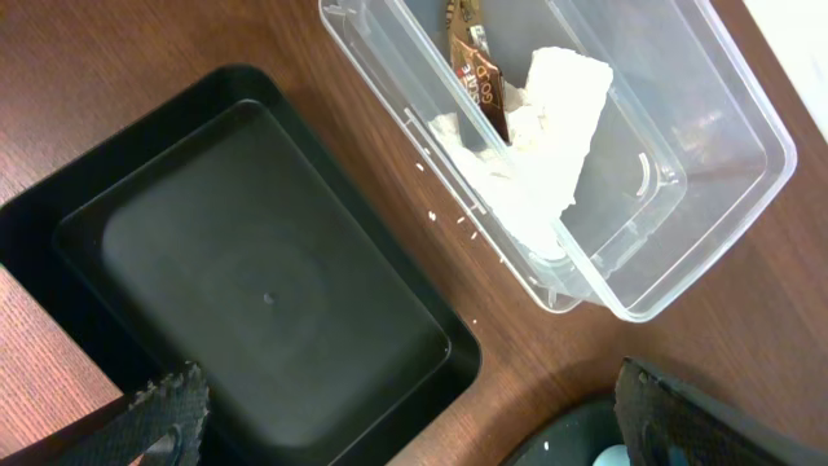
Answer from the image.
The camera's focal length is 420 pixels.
Give the straight-line distance between the shallow black tray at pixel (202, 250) and the tool tip. Answer in cm. Roughly is fine. Reply in plain English.
Answer:
The gap between the jaw tips and the shallow black tray is about 25 centimeters.
